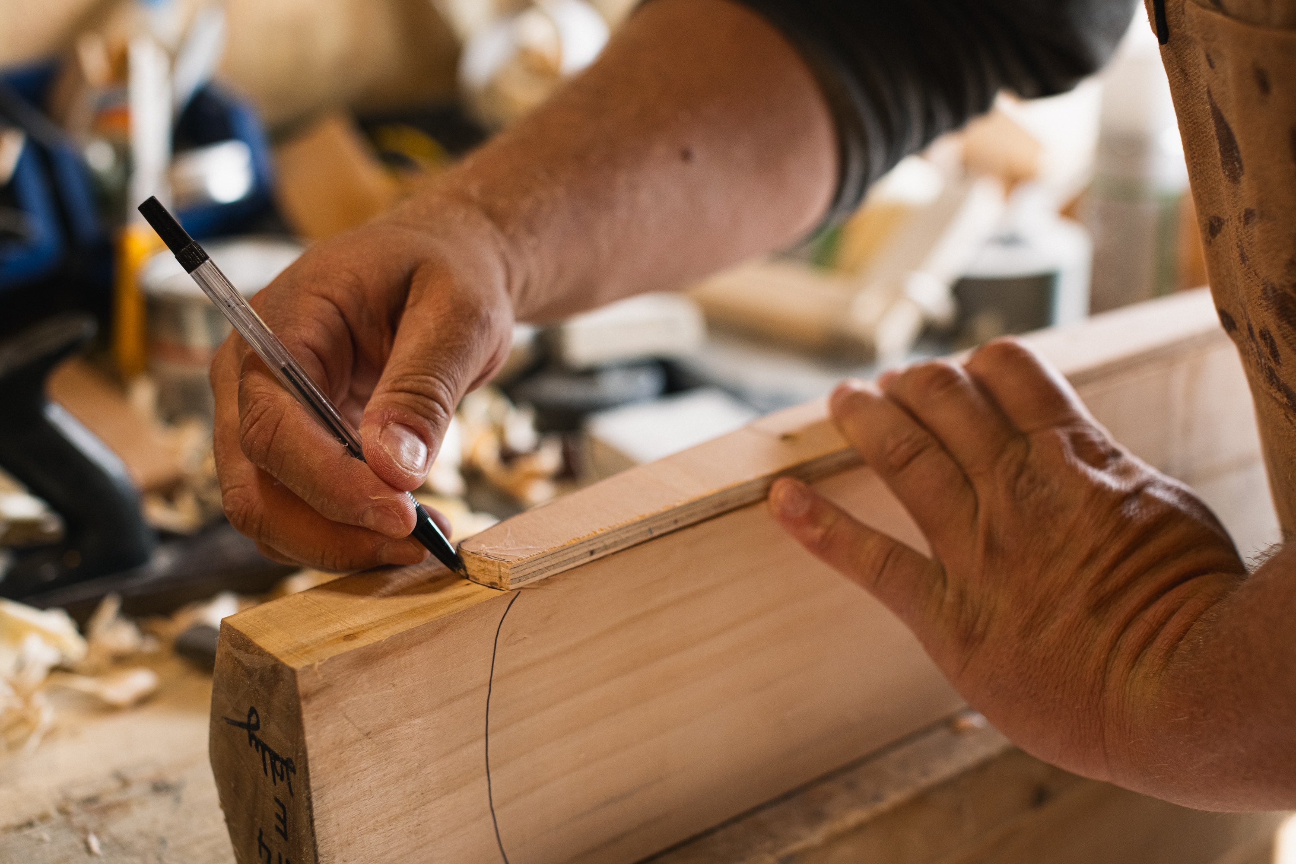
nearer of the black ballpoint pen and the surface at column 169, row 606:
the black ballpoint pen
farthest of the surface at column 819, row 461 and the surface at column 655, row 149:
the surface at column 655, row 149
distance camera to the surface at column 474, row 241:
51.2 cm
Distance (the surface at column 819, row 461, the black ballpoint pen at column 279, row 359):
15.9 cm
